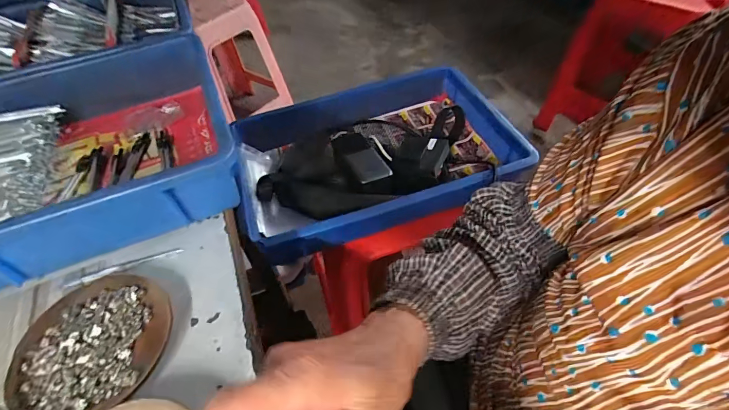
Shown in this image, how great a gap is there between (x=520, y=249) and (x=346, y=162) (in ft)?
1.129

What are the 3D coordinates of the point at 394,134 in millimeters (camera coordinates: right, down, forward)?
(56, -131, 696)

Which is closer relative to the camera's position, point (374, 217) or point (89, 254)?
point (89, 254)

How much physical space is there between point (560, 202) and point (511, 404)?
0.164 metres

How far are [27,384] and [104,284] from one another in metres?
0.084

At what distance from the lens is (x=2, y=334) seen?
1.035 feet

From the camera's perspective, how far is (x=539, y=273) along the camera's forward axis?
0.324 meters

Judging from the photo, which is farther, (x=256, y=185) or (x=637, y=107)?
(x=256, y=185)

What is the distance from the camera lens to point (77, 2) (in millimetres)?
657

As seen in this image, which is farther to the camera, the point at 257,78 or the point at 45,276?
the point at 257,78

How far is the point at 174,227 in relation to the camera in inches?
14.69

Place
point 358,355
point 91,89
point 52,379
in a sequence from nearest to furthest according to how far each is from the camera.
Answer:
point 358,355 → point 52,379 → point 91,89

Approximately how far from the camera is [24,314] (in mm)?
327

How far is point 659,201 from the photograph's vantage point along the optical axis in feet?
0.633

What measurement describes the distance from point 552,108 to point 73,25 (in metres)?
1.315

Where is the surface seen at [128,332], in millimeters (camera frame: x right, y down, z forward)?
(-189, 102, 299)

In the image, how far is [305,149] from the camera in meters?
0.709

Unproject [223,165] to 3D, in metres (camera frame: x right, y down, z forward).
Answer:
(-0.128, -0.036, 0.341)

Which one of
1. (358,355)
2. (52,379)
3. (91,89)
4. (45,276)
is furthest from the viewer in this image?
(91,89)

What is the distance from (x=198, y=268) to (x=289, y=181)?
277 millimetres

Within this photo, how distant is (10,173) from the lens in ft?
1.291

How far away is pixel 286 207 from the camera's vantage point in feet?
1.945

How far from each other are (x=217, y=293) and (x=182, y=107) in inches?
12.09
